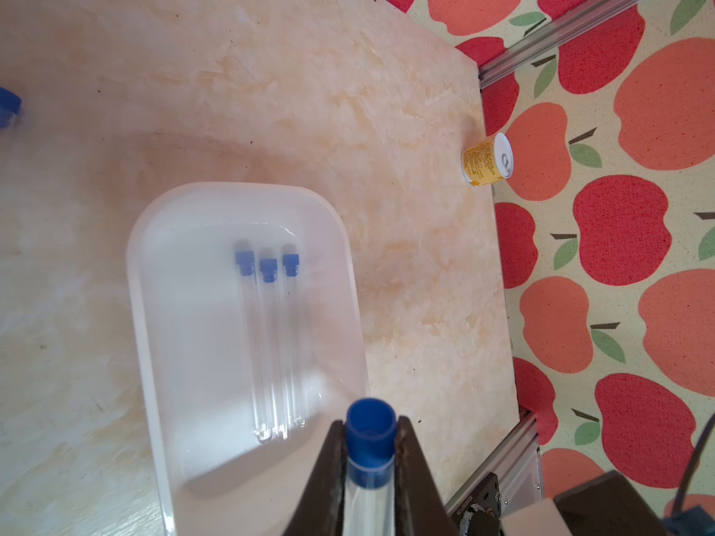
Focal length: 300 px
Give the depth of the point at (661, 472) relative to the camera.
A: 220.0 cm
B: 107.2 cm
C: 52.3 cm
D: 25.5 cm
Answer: C
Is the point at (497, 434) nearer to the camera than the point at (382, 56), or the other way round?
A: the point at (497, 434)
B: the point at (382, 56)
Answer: B
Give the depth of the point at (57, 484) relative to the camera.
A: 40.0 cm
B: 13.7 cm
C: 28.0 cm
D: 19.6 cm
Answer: D
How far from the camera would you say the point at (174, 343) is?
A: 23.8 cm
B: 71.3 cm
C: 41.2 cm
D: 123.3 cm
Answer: A
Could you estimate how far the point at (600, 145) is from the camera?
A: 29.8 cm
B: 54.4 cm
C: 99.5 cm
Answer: B
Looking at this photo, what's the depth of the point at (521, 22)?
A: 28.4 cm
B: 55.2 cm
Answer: B
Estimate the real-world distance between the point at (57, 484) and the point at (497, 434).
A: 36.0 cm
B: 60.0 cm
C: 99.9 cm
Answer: B
